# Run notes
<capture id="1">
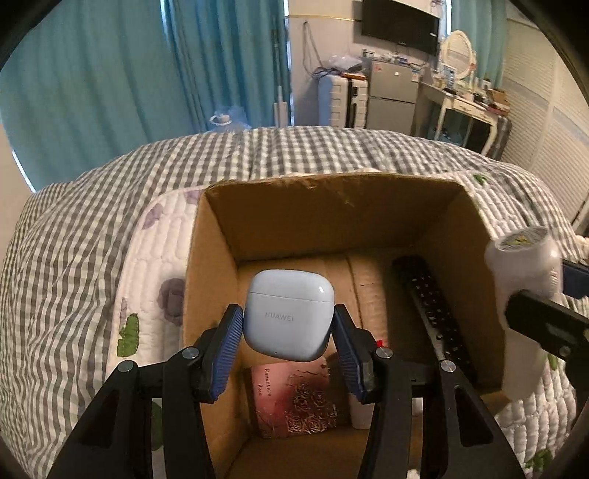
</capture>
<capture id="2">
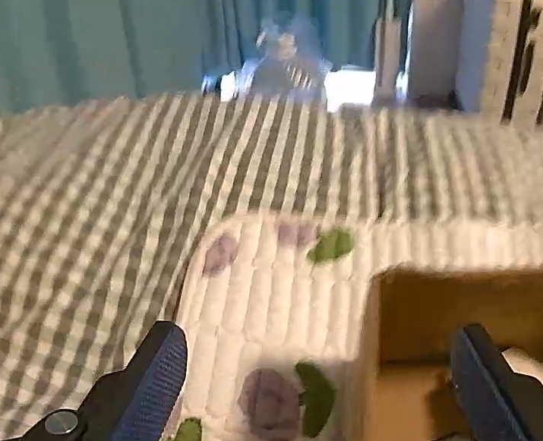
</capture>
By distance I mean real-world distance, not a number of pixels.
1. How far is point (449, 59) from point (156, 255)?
194 cm.
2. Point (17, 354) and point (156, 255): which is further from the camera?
Point (156, 255).
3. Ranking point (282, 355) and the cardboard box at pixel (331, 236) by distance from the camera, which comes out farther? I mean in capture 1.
The cardboard box at pixel (331, 236).
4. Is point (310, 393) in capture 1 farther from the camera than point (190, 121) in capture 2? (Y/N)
N.
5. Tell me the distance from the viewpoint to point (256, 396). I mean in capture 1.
16 cm.
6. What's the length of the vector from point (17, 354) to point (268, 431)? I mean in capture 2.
17 cm.
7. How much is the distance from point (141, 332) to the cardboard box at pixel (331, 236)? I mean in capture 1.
20 cm.
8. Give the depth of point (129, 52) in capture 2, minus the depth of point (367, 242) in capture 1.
115 cm.
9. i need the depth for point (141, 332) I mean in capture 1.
18 cm.
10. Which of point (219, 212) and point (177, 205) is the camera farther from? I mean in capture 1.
Point (177, 205).
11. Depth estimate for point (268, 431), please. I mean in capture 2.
27 cm.
